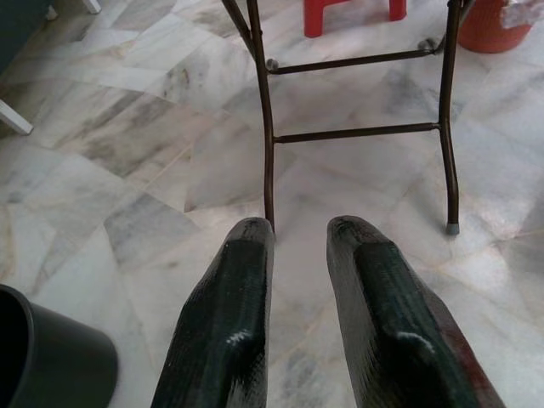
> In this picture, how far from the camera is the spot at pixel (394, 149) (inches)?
34.9
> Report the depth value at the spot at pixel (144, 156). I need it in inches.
40.8
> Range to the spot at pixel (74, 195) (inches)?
40.0
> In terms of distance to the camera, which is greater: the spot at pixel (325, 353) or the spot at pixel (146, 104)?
spot at pixel (146, 104)
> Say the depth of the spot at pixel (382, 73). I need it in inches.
39.8
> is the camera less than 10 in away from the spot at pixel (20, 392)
No.
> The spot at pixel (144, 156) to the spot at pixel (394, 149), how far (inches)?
28.4
